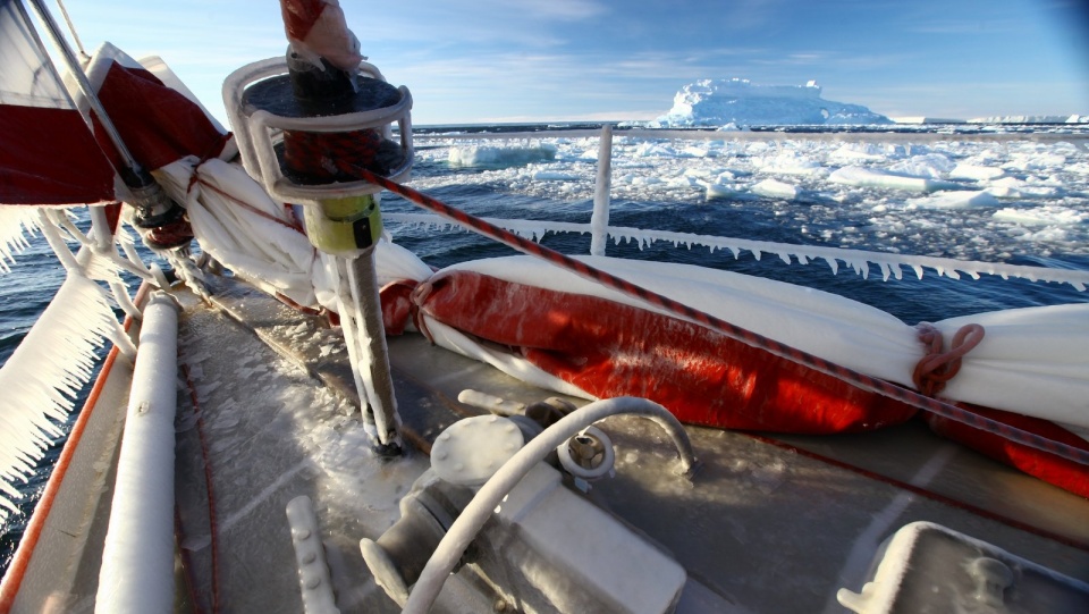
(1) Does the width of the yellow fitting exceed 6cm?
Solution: yes
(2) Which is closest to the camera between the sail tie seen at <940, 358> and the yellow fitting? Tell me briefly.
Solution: Going with the yellow fitting.
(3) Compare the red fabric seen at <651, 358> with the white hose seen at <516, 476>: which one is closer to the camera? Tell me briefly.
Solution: Going with the white hose.
